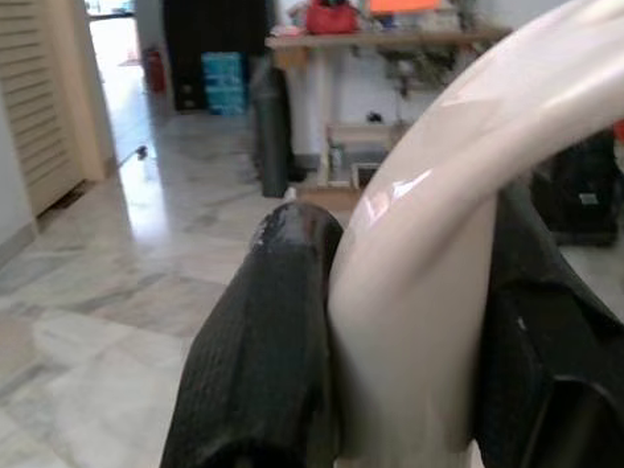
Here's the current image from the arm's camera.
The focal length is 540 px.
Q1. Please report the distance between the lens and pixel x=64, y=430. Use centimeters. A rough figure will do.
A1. 112 cm

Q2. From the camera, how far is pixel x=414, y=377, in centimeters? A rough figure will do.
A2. 7 cm

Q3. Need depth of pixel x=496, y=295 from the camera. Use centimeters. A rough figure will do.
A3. 6 cm

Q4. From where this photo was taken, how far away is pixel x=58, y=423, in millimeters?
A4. 1135 mm

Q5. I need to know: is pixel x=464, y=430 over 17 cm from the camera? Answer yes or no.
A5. No

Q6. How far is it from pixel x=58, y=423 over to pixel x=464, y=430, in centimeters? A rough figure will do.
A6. 126 cm

